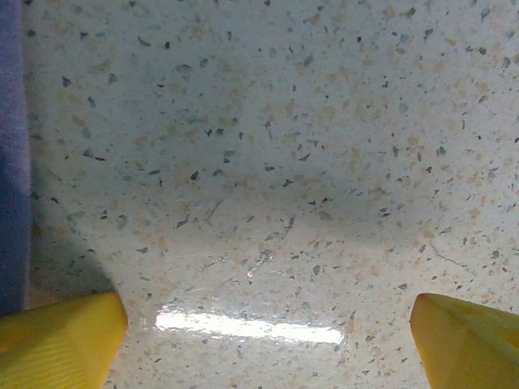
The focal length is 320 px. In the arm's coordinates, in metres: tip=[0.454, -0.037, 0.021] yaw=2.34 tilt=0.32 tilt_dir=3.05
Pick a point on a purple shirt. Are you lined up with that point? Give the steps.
Purple shirt: at (11, 146)
Going straight down, the gripper lands at: (257, 294)
Gap right in the image ≈ -0.059 m
Gap up in the image ≈ 0.049 m
Image right, in the arm's axes = (cos(yaw), sin(yaw)) = (cos(2.34), sin(2.34)) = (-0.696, 0.718)
Image up, in the arm's axes = (-sin(yaw), cos(yaw)) = (-0.718, -0.696)
Move = gap right * image right + gap up * image up = -0.059 * (-0.696, 0.718) + 0.049 * (-0.718, -0.696) = (0.006, -0.076) m
New position = tip + move = (0.454, -0.037) + (0.006, -0.076) = (0.460, -0.113) m
Distance to move = sqrt(0.006^2 + (-0.076)^2) = 0.076 m
Lined up (within 0.02 m)? 0.076 >= 0.02, so no
